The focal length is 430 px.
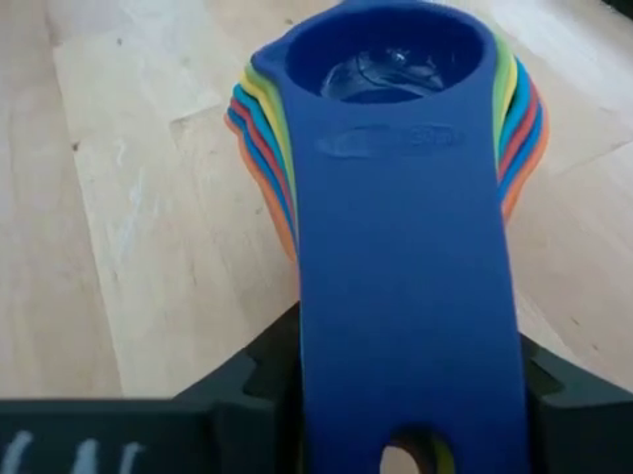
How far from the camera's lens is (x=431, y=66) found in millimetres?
99

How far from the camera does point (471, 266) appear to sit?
0.069 m

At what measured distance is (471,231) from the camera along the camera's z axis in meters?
0.070

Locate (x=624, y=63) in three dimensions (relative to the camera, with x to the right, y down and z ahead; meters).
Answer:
(0.162, -0.091, 0.219)

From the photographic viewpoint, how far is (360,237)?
7.2cm

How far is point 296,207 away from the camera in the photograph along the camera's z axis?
76 mm

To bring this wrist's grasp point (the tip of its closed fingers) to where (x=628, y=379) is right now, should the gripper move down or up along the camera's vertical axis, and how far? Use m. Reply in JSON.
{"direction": "down", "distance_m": 0.027}

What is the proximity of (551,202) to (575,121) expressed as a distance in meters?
0.053

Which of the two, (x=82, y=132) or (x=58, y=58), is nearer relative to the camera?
(x=82, y=132)

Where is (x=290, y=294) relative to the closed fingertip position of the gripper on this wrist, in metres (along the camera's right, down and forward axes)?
(-0.023, 0.002, 0.052)

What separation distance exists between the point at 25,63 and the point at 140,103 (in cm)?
8.6

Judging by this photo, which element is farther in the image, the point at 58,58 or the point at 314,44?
the point at 58,58

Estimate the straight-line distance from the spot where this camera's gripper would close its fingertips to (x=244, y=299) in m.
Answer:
0.066

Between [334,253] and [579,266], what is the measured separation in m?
0.131

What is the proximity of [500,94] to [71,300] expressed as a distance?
0.532ft

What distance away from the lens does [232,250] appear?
0.173m

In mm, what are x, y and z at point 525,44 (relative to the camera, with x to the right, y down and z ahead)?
(116, -107, 233)

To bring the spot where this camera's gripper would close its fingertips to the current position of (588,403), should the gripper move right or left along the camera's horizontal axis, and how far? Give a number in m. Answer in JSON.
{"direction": "right", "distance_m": 0.022}

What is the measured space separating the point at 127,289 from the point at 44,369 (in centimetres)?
3.8

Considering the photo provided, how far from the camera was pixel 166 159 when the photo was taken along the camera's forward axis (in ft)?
0.664

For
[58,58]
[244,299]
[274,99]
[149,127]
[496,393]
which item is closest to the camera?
[496,393]

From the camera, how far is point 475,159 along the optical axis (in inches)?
2.94

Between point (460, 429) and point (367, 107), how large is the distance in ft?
0.189

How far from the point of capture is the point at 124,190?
19.4 cm

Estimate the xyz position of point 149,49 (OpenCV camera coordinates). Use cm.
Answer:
(-9.7, -11.0, 25.2)

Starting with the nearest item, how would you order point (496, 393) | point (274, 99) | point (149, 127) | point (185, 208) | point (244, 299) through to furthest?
1. point (496, 393)
2. point (274, 99)
3. point (244, 299)
4. point (185, 208)
5. point (149, 127)

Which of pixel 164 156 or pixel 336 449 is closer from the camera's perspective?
pixel 336 449
